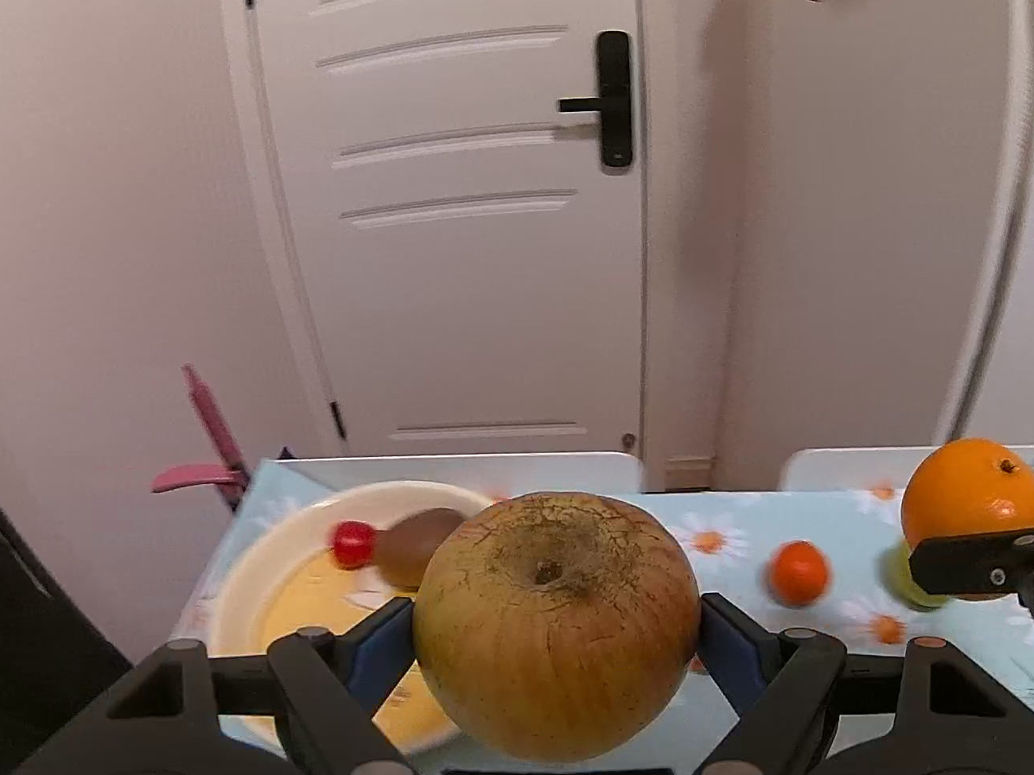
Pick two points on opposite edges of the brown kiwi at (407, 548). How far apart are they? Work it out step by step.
Physical size ≈ 5.4 cm
Edges: (385, 580), (435, 509)
Size in the image = √((435 - 385)² + (580 - 509)²) = 87 px
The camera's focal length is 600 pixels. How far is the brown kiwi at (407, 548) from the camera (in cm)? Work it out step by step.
Depth = focal length × physical size / size in the image = 600 × 5.4 / 87 = 37.2 cm
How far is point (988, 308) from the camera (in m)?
0.395
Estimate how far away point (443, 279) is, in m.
1.225
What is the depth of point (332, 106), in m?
0.975
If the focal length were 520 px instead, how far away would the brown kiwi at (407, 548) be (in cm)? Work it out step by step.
Depth = focal length × physical size / size in the image = 520 × 5.4 / 87 = 32.3 cm
